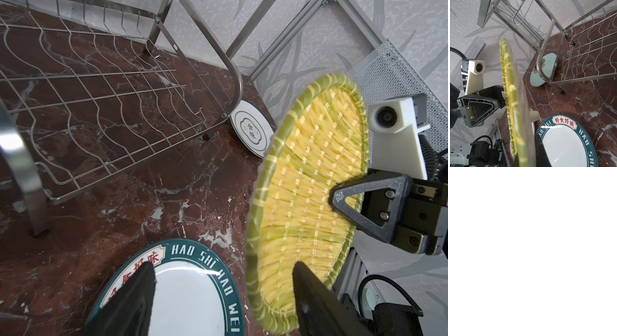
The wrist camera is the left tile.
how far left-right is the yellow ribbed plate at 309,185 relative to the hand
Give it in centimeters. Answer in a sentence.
Lining my fingers up with the yellow ribbed plate at 309,185 takes a sideways move of 6.9 centimeters right.

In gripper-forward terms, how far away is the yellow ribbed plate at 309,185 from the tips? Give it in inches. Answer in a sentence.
The remaining forward travel before the fingers are even with the yellow ribbed plate at 309,185 is 2.8 inches.

